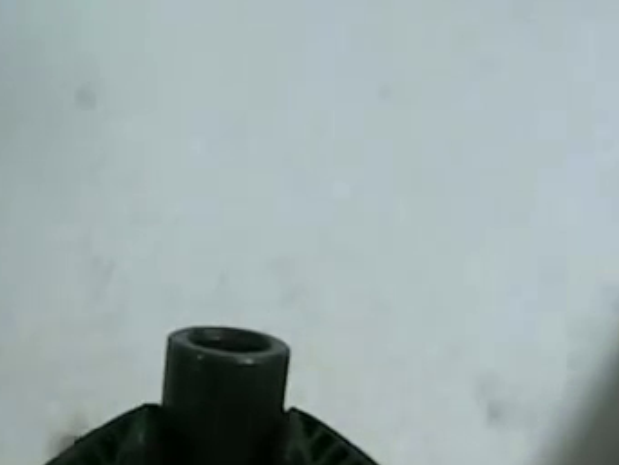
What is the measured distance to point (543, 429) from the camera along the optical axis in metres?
0.301

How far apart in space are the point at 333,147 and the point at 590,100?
0.096 m

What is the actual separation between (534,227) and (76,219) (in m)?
0.168

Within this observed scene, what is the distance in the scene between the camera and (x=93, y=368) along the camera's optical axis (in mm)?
289

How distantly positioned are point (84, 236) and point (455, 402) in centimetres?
14.8

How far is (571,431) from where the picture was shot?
0.301 m

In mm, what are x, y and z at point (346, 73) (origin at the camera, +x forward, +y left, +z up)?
(320, -13, 59)

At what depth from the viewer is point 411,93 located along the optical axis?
320 mm

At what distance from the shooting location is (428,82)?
32.2cm

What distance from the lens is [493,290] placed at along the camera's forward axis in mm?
309

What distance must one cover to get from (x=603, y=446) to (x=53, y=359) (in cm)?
19.9

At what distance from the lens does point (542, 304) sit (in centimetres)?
31.0

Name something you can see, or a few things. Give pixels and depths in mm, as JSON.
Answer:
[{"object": "black sleeve", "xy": [223, 442], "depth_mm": 128}]

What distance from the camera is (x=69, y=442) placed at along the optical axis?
0.928 feet

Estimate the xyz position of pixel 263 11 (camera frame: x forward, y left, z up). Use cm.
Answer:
(32.2, 1.8, 8.4)
